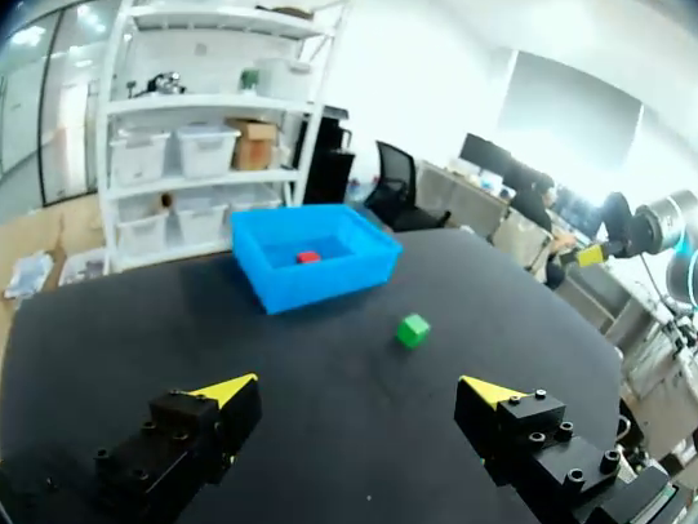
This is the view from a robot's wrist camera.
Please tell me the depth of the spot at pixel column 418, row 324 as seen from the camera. 34.9 cm
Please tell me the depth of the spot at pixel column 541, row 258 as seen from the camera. 162.5 cm
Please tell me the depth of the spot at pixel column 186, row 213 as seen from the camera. 122.8 cm
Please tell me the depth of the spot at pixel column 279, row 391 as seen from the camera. 24.6 cm
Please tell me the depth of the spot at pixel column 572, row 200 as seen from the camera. 209.3 cm
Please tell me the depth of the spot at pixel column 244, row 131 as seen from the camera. 120.0 cm
